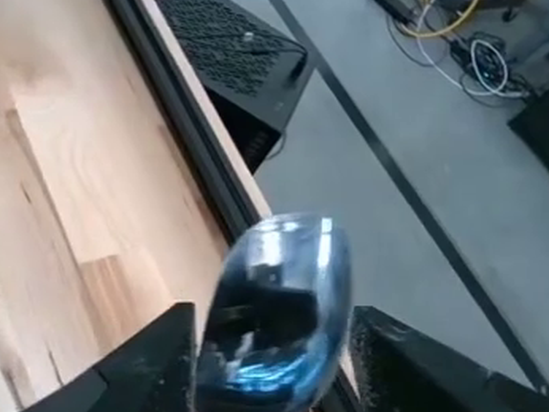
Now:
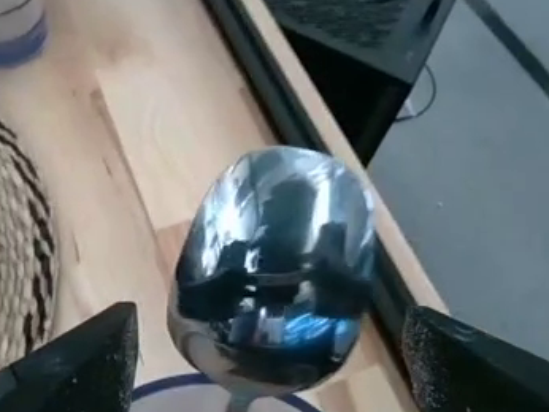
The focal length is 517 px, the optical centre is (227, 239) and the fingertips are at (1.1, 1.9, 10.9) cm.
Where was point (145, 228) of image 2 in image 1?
[68, 262]
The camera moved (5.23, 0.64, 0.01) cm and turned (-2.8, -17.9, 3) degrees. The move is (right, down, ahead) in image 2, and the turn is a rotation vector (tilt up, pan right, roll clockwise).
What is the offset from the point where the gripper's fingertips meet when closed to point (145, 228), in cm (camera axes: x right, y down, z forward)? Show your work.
In image 1: (68, 262)
Lens distortion: small
Without the rotation = (68, 262) rotated by (2.8, 17.9, -3) degrees = (235, 240)
Shift in x = 235 − 145 = 90 px
Pixels from centre = 235 − 227 = 8 px
Depth = (focal length × move right − pixels from centre × move ahead) / shift = (517 × 5.23 − 8 × 0.01) / 90 = (2703.91 − 0.08) / 90 = 2703.83 / 90 = 30.0 cm
Right of the camera = (x − centre x) × depth / focal length = (145 − 227) × 30.0 / 517 = -4.8 cm
Down from the camera = (y − centre y) × depth / focal length = (228 − 239) × 30.0 / 517 = -0.6 cm
Offset = (right, down, depth) − fingertips = (-4.8, -0.6, 30.0) − (1.1, 1.9, 10.9) = (-5.9, -2.5, 19.1) cm
Between the fingers? no
